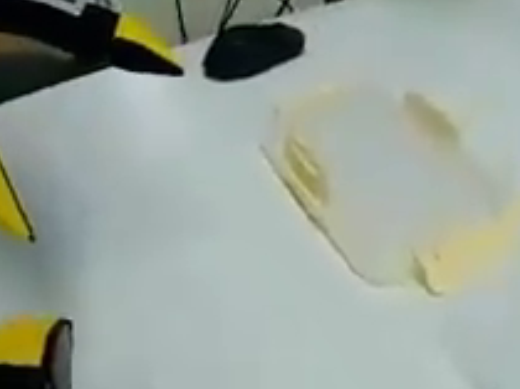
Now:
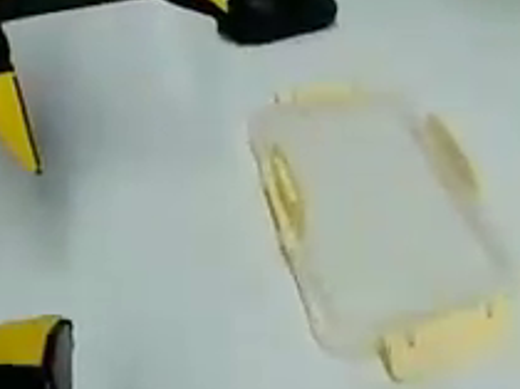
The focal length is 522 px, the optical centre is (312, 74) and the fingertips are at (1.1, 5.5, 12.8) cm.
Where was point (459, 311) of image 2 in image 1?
[470, 225]
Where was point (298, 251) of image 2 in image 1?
[326, 214]
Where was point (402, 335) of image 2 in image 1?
[429, 253]
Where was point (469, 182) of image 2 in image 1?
[450, 133]
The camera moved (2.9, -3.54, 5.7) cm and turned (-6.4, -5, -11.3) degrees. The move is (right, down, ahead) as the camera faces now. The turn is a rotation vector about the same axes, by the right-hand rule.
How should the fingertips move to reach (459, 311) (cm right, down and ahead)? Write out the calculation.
In image 1: (470, 225)
Lens distortion: too large to triangulate
Depth: about 21.8 cm
Right of the camera: about 6.8 cm
Down from the camera: about 11.0 cm
Offset = (right, down, depth) - fingertips = (6.8, 11.0, 21.8) - (1.1, 5.5, 12.8) = (5.7, 5.5, 9.0) cm
Between the fingers? no
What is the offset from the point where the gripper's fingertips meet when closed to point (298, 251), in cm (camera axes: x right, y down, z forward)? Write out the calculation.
In image 1: (326, 214)
Lens distortion: small
Without the rotation = (326, 214) rotated by (6.4, 5, 11.3) degrees = (349, 158)
Disparity in y = 158 - 251 = -93 px
Pixels from centre = 158 - 74 = 84 px
Depth = (focal length * move down - pixels from centre * move ahead) / disparity = (522 * (-3.54) - 84 * 5.7) / (-93) = (-1847.88 - 478.8) / (-93) = -2326.68 / (-93) = 25.0 cm
Right of the camera: about -0.7 cm
Down from the camera: about 8.8 cm
Offset = (right, down, depth) - fingertips = (-0.7, 8.8, 25.0) - (1.1, 5.5, 12.8) = (-1.8, 3.3, 12.2) cm
Between the fingers? no
